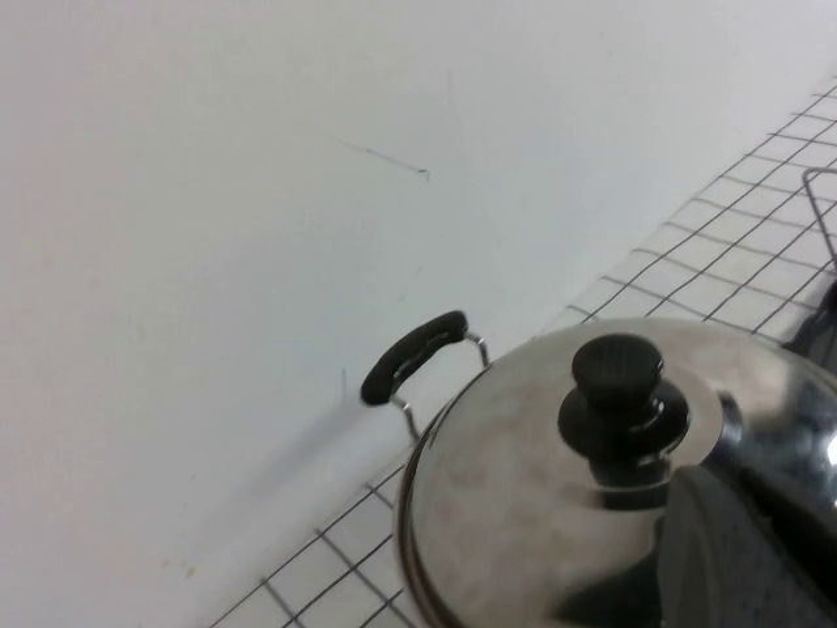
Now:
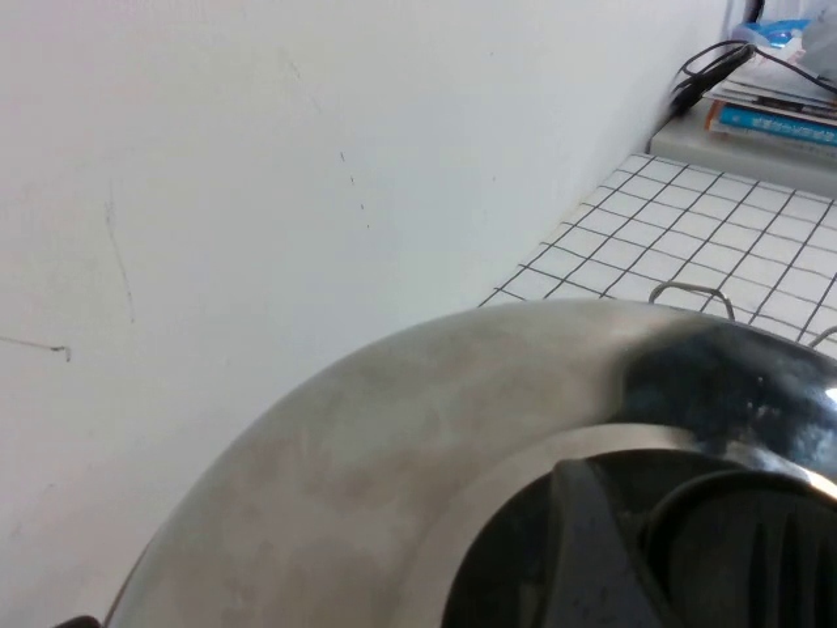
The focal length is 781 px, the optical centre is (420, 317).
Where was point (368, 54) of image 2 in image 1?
out of view
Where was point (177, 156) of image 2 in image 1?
[477, 40]
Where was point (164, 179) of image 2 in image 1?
[470, 57]
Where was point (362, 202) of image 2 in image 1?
[610, 72]
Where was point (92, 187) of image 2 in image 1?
[430, 63]
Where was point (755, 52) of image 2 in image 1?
out of view
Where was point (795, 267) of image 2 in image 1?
out of view
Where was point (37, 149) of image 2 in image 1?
[400, 39]
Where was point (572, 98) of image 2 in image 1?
out of view
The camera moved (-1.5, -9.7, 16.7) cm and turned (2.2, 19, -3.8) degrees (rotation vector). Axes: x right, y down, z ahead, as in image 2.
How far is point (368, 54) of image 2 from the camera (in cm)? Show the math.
In image 1: out of view, so can't triangulate
Depth by eye: about 46.0 cm
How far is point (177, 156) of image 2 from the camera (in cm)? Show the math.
In image 1: (477, 40)
Lens distortion: small
Corrected for the turn = (477, 40) rotated by (-2.2, -19, 3.8) degrees = (232, 62)
Shift in y = 62 - 156 = -94 px
Pixels from centre = 62 - 317 = -255 px
Depth = (focal length * move down - pixels from centre * move ahead) / shift = (781 * (-9.7) - (-255) * 16.7) / (-94) = (-7575.7 - (-4258.5)) / (-94) = -3317.2 / (-94) = 35.3 cm
